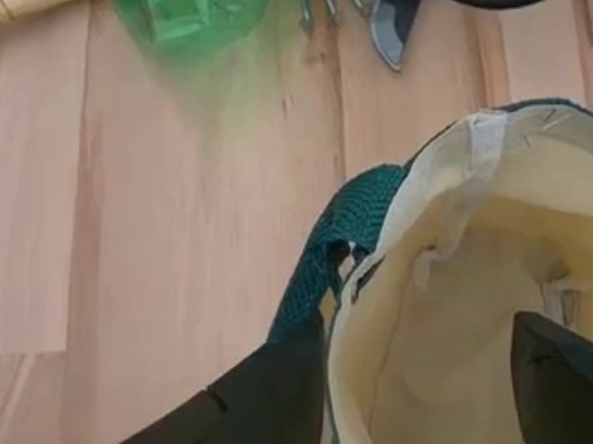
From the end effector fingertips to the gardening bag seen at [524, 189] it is 10.0 cm.
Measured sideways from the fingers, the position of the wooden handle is 19.5 cm to the left.
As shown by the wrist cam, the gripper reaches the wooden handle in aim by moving up.
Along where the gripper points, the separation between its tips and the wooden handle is 23.8 cm.
